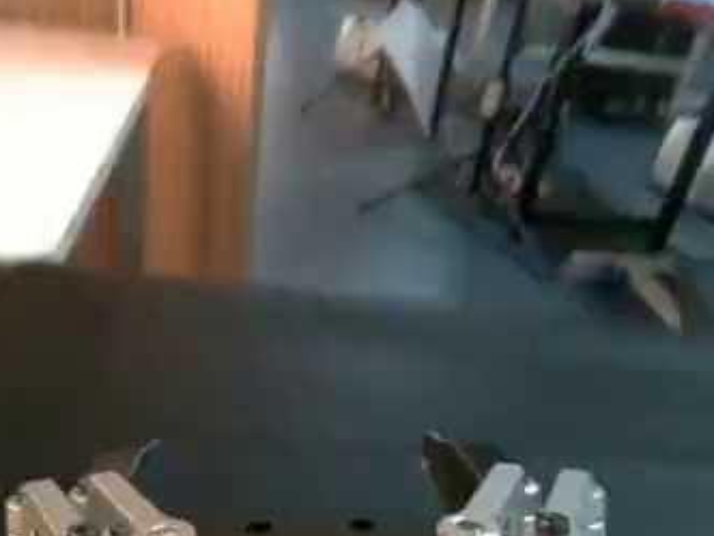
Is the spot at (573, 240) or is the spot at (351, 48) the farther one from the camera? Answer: The spot at (351, 48)
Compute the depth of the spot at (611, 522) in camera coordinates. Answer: 1.1 feet
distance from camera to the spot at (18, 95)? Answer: 2.2 feet
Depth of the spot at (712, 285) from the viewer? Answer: 7.7 feet
